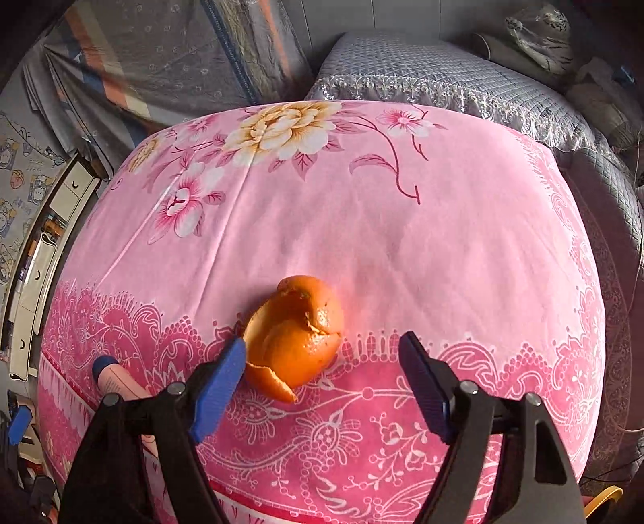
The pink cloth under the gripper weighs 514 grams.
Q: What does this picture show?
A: A gripper with two jaws reaches toward an orange peel lying on a pink floral cloth, with furniture and fabrics in the background.
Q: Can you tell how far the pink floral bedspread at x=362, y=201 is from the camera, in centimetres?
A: About 17.8 centimetres.
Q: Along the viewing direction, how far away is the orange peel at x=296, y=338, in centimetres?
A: About 11.7 centimetres.
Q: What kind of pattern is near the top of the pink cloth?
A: Large flowers with leaves
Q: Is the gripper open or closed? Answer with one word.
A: Open
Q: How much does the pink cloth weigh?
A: The pink cloth weighs 514 grams.
